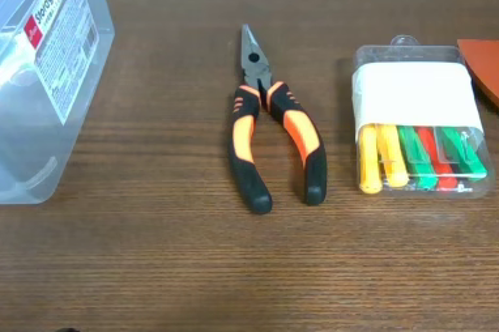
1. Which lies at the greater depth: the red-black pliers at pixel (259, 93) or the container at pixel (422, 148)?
Between the container at pixel (422, 148) and the red-black pliers at pixel (259, 93), the one that lies farther from the camera is the red-black pliers.
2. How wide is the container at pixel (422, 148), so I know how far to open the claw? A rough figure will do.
A grasp on the container at pixel (422, 148) requires a jaw opening of about 7 cm.
